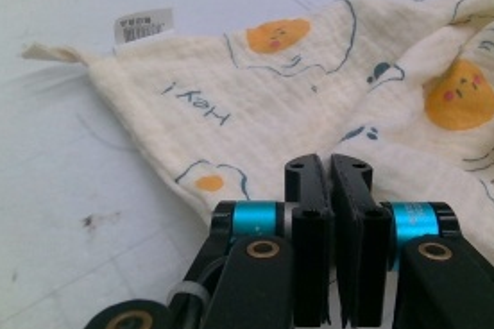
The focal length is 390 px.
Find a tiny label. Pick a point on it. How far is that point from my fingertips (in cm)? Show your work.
Where the fingertips would meet: pixel (319, 195), depth ≈ 11.4 cm
Tiny label: pixel (144, 25), depth ≈ 20.7 cm
Forward = object depth − fingertip depth = 20.7 − 11.4 = 9.3 cm
Right of the fingertips ≈ -8.6 cm
Down from the fingertips ≈ -8.4 cm
Straight-line distance = √(forward² + right² + down²) = √(9.3² + (-8.6)² + (-8.4)²) = 15.2 cm
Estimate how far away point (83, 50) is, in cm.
18.6
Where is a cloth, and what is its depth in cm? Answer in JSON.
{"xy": [407, 108], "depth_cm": 16.8}
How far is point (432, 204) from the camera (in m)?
0.083
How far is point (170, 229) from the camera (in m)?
0.139
